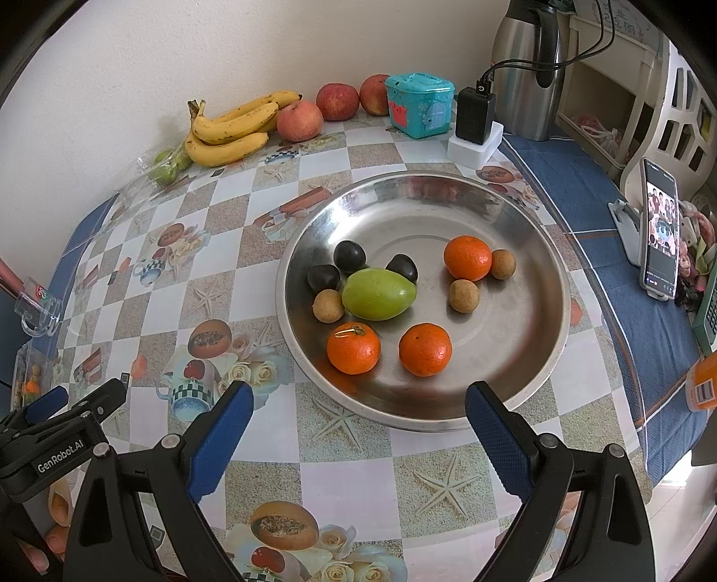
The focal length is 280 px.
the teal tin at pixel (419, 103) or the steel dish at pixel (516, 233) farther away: the teal tin
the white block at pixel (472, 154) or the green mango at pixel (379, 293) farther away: the white block
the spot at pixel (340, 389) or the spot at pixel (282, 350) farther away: the spot at pixel (282, 350)
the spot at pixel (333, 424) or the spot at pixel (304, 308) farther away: the spot at pixel (304, 308)
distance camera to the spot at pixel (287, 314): 19.6 cm
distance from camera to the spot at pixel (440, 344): 17.2 cm
